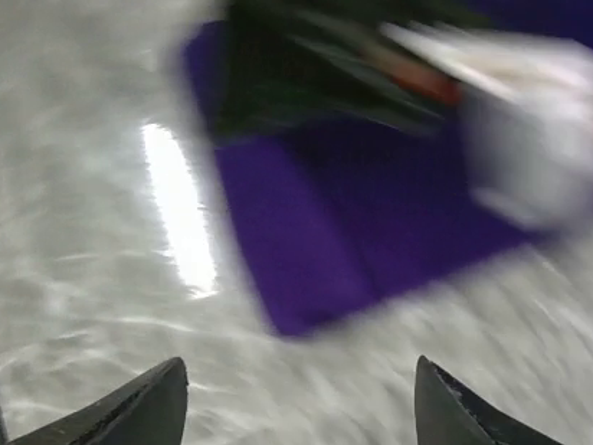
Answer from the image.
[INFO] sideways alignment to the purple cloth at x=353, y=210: Right: 23 millimeters
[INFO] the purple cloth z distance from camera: 299 millimeters
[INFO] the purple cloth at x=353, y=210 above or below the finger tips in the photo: Above
